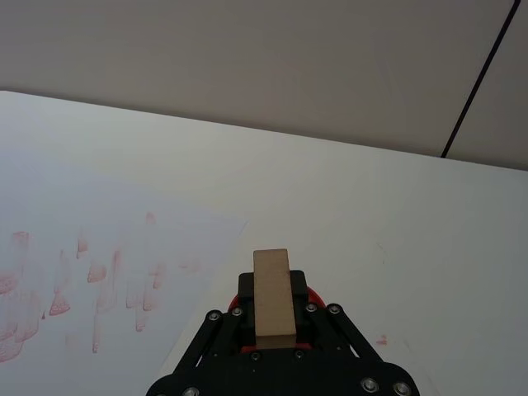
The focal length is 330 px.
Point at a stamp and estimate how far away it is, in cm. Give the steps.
Position in the image: (273, 294)
Edge pixels: (254, 300), (292, 297)
Size in pixels = sqrt((292 - 254)**2 + (300 - 297)**2) = 38 px
True size ~ 1.8 cm
Distance = focal length * true size / size in pixels = 330 * 1.8 / 38 = 15.6 cm
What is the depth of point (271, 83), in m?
0.341
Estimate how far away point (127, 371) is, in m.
0.190
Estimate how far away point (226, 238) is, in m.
0.264
